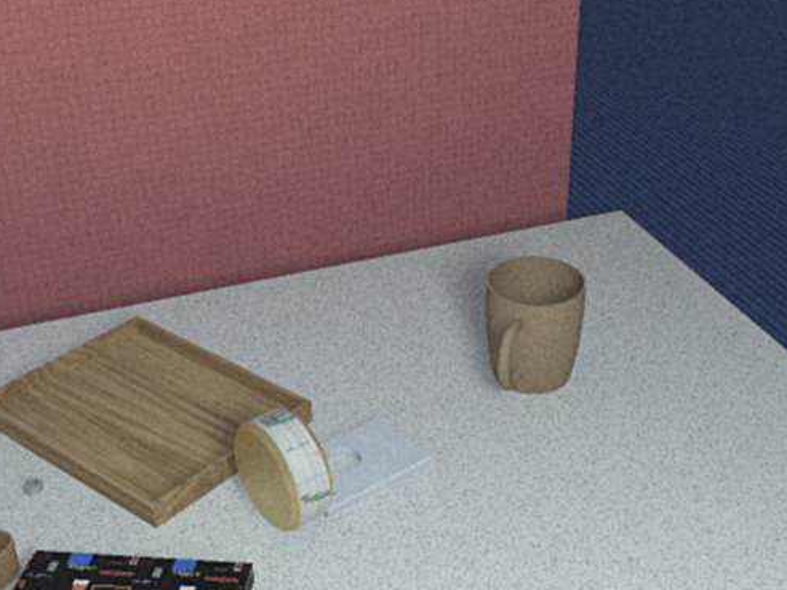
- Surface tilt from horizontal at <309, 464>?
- Around 54°
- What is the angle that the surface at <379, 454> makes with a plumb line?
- Around 90°
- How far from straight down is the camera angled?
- Around 59°
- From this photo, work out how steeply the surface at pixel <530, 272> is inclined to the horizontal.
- Around 90°
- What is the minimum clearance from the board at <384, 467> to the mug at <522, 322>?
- Around 8.6 cm
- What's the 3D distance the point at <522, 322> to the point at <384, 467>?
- Around 16.6 cm
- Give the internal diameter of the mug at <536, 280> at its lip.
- Around 8.1 cm
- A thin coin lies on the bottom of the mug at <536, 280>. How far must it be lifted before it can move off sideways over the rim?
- Around 8.8 cm
